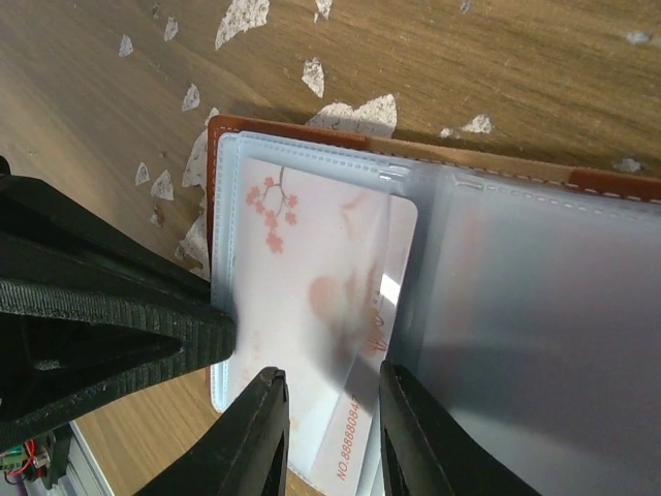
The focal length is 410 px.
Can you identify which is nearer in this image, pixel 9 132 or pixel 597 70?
pixel 597 70

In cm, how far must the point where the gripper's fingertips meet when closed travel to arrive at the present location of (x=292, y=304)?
2.5

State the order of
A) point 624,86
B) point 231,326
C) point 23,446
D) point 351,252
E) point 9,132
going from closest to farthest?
point 624,86 → point 351,252 → point 231,326 → point 9,132 → point 23,446

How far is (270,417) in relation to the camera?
7.7 centimetres

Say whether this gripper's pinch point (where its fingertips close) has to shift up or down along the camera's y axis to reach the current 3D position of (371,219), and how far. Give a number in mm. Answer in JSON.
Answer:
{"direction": "up", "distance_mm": 40}

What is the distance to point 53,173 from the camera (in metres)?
0.233

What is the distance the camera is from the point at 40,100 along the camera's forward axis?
9.06 inches

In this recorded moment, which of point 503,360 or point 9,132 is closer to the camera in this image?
point 503,360

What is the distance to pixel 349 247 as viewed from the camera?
3.70 inches

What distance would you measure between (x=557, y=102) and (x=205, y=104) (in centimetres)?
10.9

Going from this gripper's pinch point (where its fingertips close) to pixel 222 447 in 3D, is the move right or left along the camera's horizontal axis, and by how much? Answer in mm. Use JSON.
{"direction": "left", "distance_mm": 17}

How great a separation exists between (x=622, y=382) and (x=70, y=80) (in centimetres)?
24.9

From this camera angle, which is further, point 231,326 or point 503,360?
point 231,326

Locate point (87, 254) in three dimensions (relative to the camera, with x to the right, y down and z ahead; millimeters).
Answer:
(-74, 2, 120)

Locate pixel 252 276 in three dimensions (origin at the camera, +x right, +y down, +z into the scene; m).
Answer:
(-0.023, 0.008, 0.118)

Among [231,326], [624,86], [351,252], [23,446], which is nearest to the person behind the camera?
[624,86]

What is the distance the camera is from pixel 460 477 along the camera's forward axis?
5.2 cm

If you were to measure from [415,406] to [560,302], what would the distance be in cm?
3.0

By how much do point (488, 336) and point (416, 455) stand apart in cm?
2.6

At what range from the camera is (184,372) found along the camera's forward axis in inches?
4.82

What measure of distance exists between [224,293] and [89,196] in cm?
12.8

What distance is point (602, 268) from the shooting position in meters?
0.063

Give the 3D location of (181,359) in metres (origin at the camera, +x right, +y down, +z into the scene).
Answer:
(-0.045, 0.032, 0.120)

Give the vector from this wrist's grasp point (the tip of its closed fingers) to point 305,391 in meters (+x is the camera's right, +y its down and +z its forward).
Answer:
(-0.008, 0.006, 0.015)

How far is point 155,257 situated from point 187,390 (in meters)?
0.072

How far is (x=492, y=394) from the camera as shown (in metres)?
0.078

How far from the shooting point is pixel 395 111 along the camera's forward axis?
0.311 feet
